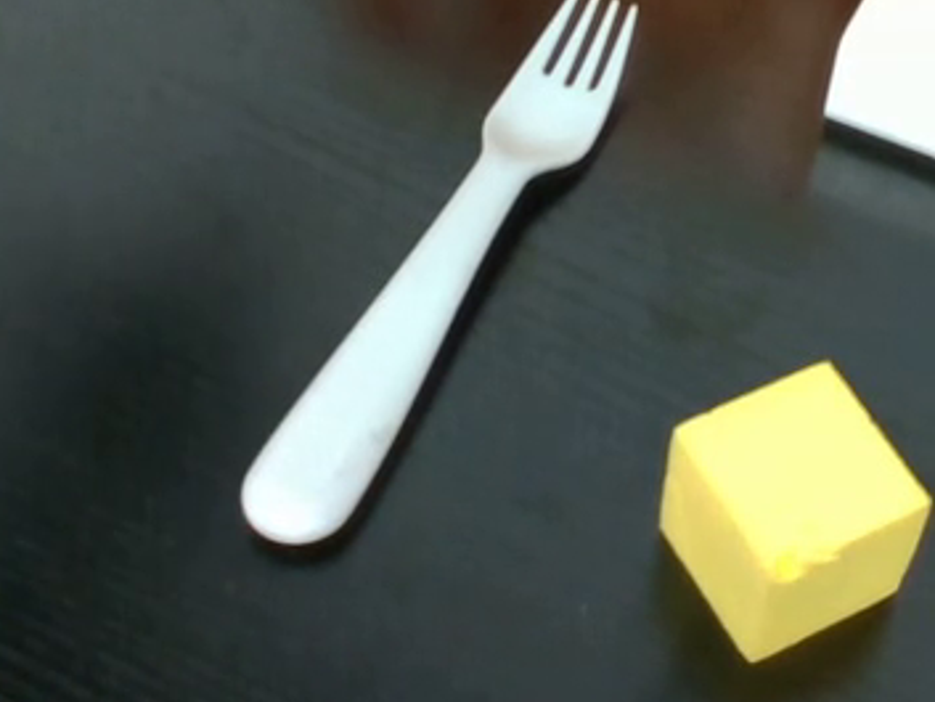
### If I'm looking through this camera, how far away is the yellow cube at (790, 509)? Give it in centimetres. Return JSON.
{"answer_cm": 28.6}

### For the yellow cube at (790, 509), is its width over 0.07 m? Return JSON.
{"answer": false}

